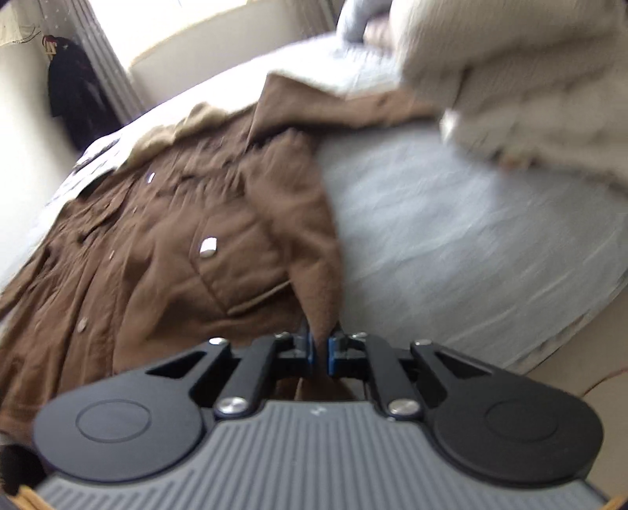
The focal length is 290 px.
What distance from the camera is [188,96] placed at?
113.9 centimetres

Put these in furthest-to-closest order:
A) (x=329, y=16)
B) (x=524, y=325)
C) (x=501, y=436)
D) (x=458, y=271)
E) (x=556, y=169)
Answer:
(x=329, y=16) → (x=556, y=169) → (x=458, y=271) → (x=524, y=325) → (x=501, y=436)

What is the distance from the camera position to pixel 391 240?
0.766 feet

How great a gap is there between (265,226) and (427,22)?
234 mm

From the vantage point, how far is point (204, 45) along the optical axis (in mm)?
1887

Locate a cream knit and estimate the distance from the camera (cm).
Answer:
(530,71), 16.9 cm

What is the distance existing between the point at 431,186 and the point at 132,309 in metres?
0.296

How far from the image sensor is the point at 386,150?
0.320m

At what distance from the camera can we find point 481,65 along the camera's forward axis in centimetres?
19.8

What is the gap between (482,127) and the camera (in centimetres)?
24.6

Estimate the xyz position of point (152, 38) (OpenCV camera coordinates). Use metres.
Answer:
(-1.463, -1.903, 1.703)

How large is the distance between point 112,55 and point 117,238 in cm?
251.3

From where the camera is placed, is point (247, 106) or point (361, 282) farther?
point (247, 106)

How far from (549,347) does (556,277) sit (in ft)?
0.189

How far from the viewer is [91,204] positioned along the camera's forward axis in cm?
51.9

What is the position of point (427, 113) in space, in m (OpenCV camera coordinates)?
(0.144, -0.189, 0.338)

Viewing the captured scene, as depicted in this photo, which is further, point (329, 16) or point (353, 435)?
point (329, 16)

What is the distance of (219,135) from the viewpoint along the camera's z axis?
489 millimetres
